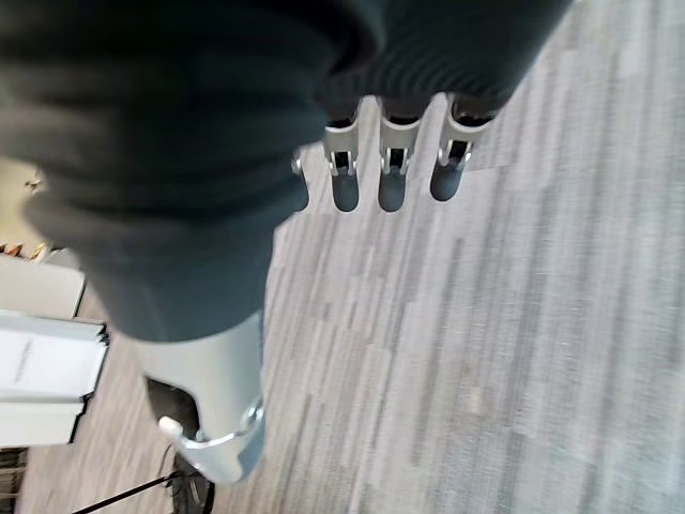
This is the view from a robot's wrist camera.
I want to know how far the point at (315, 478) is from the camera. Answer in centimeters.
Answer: Approx. 89.9 centimeters.
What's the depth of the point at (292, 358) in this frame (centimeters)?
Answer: Approx. 109.1 centimeters.
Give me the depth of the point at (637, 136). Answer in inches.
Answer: Approx. 22.7 inches.
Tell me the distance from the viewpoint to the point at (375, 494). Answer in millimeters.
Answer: Approx. 763 millimeters.
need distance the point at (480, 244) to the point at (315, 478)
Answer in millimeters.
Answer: Approx. 722 millimeters.
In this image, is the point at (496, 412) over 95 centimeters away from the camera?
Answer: No.
